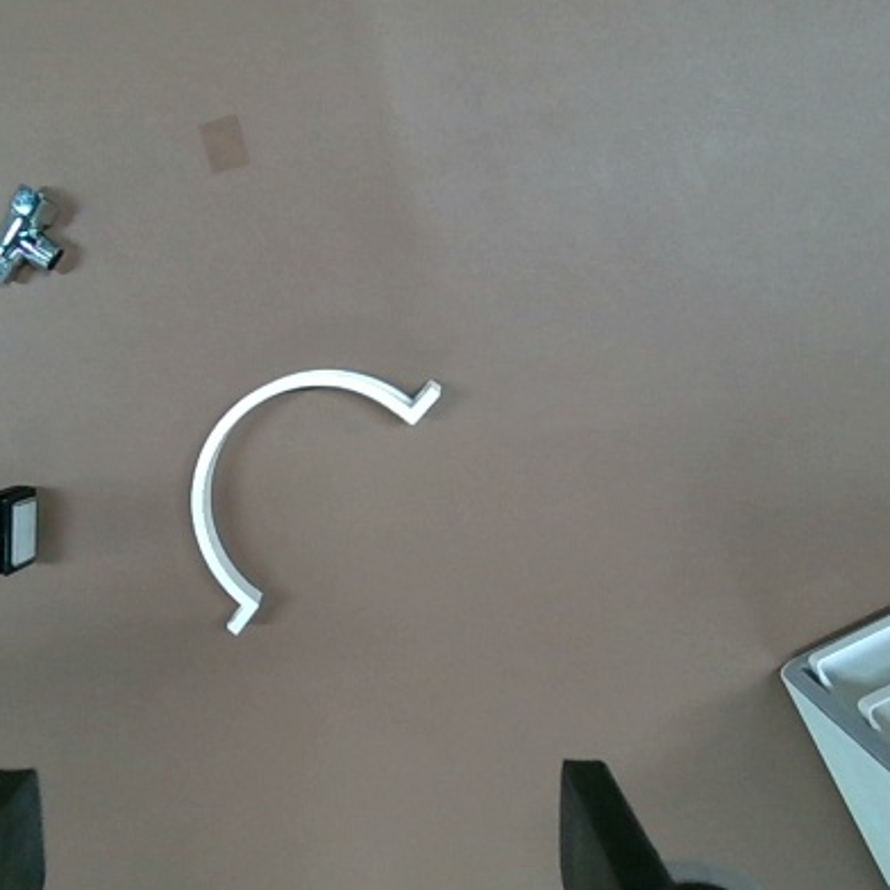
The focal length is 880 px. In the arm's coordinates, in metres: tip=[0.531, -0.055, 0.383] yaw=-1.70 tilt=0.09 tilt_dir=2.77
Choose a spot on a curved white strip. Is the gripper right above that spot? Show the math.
Curved white strip: pixel (402, 405)
Spot straight below the gripper: (358, 439)
Error right in the image: about 0.027 m
Error up in the image: about 0.023 m
Image right, in the arm's axes = (cos(yaw), sin(yaw)) = (cos(-1.70), sin(-1.70)) = (-0.129, -0.992)
Image up, in the arm's axes = (-sin(yaw), cos(yaw)) = (0.992, -0.129)
Move = error right * image right + error up * image up = 0.027 * (-0.129, -0.992) + 0.023 * (0.992, -0.129) = (0.019, -0.030) m
New position = tip + move = (0.531, -0.055) + (0.019, -0.030) = (0.550, -0.085) m
Length of the move = sqrt(0.019^2 + (-0.030)^2) = 0.036 m
Lined up (within 0.02 m)? 0.036 >= 0.02, so no
